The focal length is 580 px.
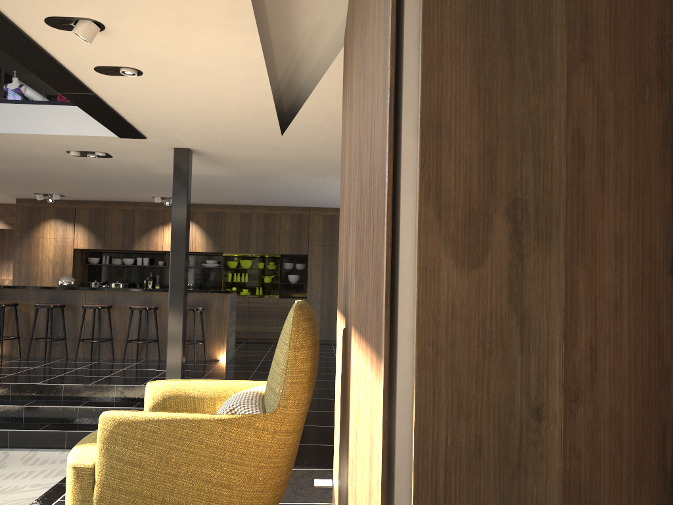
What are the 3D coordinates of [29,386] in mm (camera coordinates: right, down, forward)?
(-3367, 1385, 6387)

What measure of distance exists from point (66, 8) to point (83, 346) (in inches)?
247

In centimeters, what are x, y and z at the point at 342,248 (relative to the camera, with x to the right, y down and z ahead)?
(3, -6, 312)

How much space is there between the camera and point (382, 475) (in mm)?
1172

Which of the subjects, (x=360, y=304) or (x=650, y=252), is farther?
(x=360, y=304)

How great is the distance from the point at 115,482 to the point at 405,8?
6.29ft

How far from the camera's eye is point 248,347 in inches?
410

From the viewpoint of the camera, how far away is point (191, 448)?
7.13 ft

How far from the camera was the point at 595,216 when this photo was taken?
1195 millimetres

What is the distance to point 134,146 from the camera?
6.68 m

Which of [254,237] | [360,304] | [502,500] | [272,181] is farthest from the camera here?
[254,237]

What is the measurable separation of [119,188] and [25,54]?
607 centimetres

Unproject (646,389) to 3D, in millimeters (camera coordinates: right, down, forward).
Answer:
(629, 262, 1184)

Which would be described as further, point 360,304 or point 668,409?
point 360,304

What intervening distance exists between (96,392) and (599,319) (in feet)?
20.5

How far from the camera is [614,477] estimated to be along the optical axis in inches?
46.2

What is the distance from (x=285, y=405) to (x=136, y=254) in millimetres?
10788

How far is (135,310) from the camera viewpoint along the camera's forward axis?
28.2 feet

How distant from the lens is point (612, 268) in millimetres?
1191

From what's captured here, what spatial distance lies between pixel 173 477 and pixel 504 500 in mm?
1412

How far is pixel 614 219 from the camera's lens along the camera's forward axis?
1.20 meters

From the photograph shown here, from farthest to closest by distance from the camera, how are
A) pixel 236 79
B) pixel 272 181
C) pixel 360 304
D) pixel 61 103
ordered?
pixel 272 181 → pixel 61 103 → pixel 236 79 → pixel 360 304
